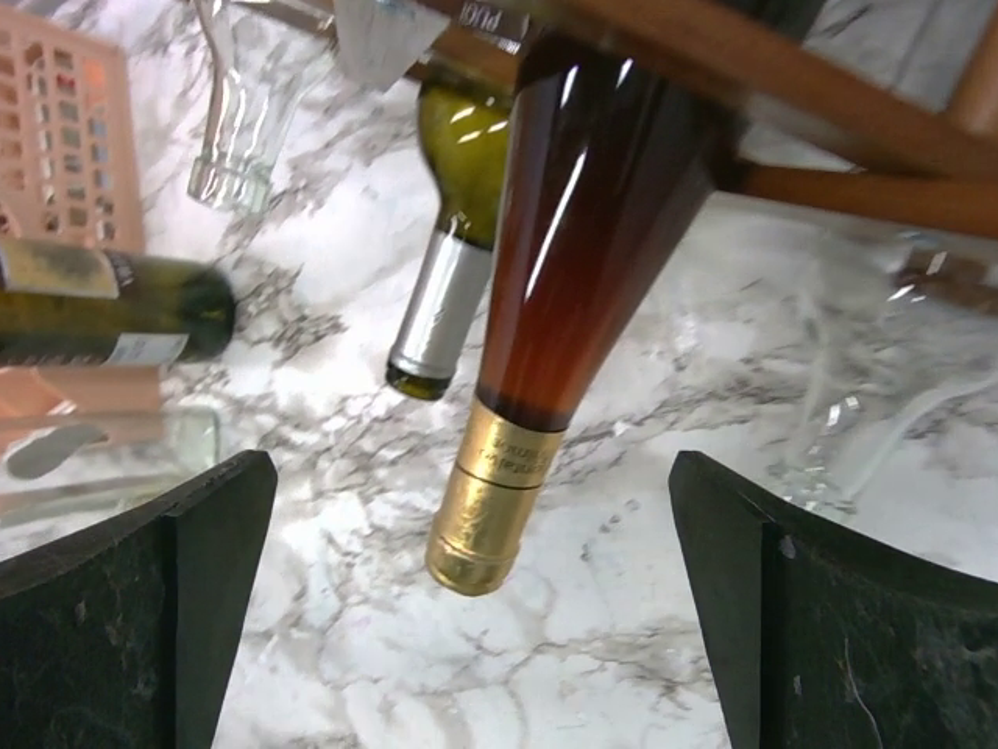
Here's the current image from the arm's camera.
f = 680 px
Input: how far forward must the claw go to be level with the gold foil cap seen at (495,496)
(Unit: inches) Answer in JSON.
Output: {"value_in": 0.7}
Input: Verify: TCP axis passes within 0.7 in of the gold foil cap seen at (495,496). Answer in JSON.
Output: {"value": false}
